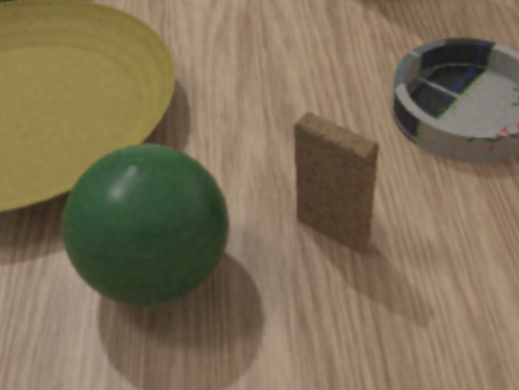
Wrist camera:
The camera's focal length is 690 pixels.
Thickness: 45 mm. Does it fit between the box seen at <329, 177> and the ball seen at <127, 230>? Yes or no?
no
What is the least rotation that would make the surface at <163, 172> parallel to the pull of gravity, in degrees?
69
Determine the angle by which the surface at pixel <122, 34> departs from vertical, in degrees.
51
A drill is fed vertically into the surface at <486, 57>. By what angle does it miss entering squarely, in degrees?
88
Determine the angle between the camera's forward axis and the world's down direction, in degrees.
42
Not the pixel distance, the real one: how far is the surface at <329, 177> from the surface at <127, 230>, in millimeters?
74
